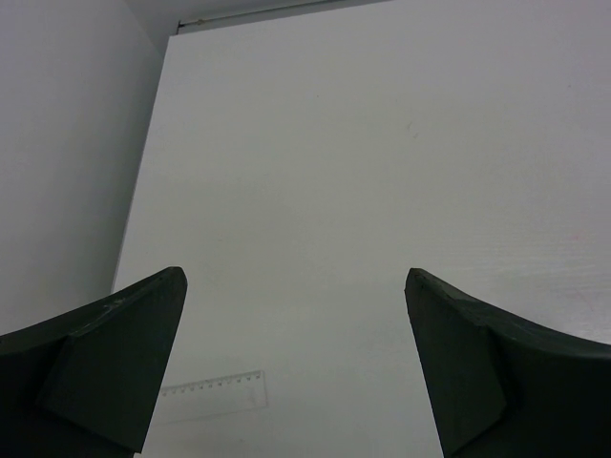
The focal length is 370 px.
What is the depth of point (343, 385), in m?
0.344
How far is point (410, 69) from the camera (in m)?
0.466
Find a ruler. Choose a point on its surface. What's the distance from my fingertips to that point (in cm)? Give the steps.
Where the fingertips would meet: pixel (293, 275), depth ~ 14.9 cm
Ruler: pixel (241, 391), depth ~ 35.9 cm
Ahead = object depth - fingertip depth = 35.9 - 14.9 = 21.0 cm
Right of the fingertips ~ -5.9 cm
Down from the fingertips ~ 13.6 cm
Distance = sqrt(ahead**2 + right**2 + down**2) = sqrt(21.0**2 + (-5.9)**2 + 13.6**2) = 25.7 cm
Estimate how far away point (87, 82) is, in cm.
52.7
